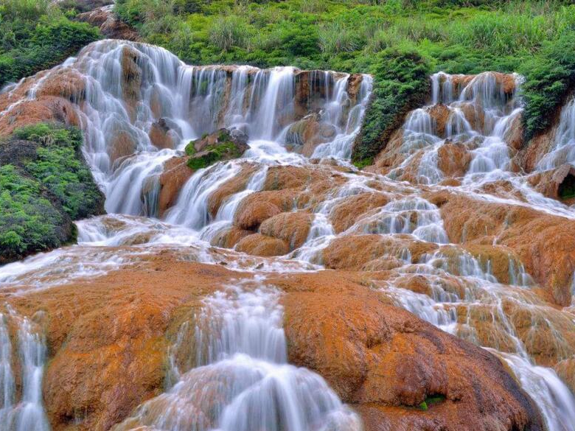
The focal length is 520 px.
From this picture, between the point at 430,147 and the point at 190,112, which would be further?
the point at 190,112

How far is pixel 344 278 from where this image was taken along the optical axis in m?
7.56

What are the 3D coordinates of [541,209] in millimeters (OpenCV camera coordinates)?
(5272, -122, 10658)

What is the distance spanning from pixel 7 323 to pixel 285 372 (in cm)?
304

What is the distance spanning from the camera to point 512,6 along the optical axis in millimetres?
25241

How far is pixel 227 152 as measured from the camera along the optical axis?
15589 mm

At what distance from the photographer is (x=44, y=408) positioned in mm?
5148

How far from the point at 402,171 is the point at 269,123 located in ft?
21.7

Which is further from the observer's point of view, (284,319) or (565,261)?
(565,261)

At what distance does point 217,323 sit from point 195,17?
25.9m

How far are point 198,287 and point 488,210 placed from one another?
606 cm

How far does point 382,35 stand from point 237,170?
1182 centimetres

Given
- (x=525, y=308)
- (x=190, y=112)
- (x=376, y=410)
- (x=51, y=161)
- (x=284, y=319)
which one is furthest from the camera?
(x=190, y=112)

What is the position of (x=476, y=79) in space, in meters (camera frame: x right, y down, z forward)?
(5.94, -4.26, 16.18)

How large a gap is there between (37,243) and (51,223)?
821mm

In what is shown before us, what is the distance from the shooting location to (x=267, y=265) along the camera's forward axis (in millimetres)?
8849

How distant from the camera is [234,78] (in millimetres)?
20144

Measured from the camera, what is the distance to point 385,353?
17.6 ft

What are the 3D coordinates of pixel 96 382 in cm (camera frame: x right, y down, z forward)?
(-184, 161, 508)

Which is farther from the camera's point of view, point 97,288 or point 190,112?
point 190,112

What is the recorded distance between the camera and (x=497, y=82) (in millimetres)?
15883

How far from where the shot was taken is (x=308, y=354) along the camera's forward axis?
5426 millimetres

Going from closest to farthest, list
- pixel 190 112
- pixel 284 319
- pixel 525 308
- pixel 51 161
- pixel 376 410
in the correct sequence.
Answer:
pixel 376 410 < pixel 284 319 < pixel 525 308 < pixel 51 161 < pixel 190 112
